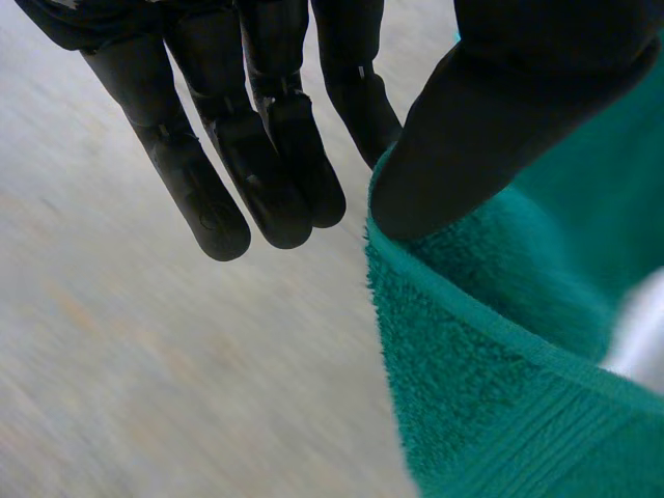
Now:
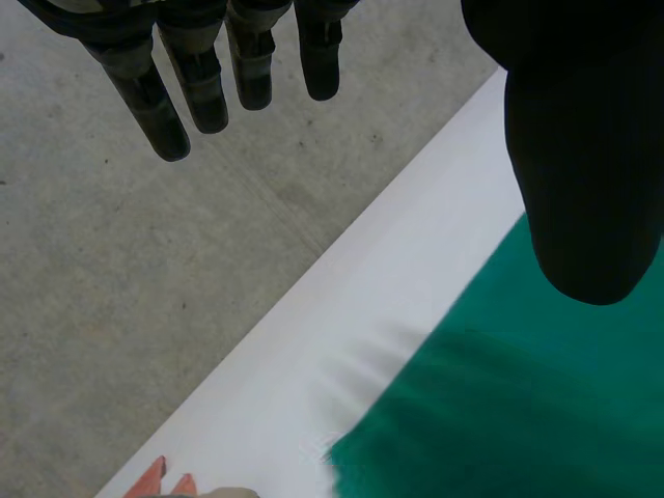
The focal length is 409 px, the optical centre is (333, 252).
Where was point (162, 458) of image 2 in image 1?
out of view
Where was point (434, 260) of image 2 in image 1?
out of view
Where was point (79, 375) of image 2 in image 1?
out of view
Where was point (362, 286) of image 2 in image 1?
out of view
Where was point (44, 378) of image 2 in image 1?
out of view
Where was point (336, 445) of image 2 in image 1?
out of view
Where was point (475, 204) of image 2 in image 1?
out of view
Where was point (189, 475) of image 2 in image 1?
out of view
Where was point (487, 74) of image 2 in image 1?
out of view
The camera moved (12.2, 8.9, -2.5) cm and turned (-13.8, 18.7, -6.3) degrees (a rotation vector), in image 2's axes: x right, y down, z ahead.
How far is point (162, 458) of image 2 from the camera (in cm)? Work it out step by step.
In image 1: out of view, so can't triangulate
Estimated depth ~ 47.1 cm
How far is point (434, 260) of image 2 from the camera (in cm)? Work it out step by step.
In image 1: out of view, so can't triangulate
Estimated depth ~ 36.2 cm
